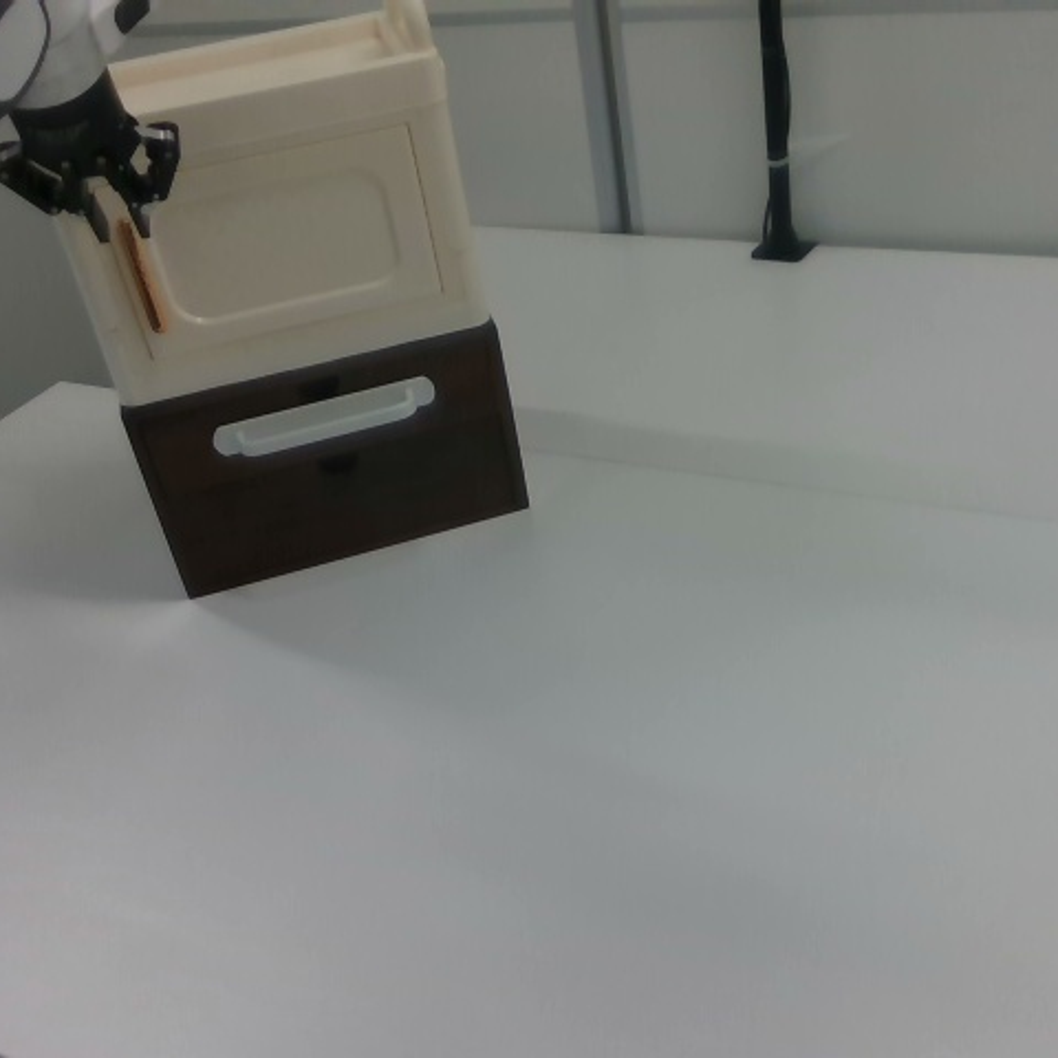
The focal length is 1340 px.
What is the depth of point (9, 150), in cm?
98.2
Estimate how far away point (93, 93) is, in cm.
91.6
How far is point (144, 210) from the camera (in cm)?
105.2
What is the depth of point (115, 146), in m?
0.979
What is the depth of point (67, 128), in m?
0.923
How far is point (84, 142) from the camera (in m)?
0.938
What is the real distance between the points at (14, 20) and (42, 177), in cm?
26.1
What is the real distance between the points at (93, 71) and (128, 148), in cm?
9.1
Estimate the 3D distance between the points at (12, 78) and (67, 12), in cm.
9.0
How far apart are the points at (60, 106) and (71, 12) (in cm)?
7.5
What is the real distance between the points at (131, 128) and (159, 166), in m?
0.034
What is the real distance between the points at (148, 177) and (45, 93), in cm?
15.2
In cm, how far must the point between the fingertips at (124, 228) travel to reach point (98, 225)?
2.6
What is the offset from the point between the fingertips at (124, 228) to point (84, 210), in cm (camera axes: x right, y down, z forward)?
-1.5, -0.4, -4.5
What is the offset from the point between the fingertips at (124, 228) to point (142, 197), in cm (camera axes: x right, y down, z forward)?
2.8, -1.5, -4.1
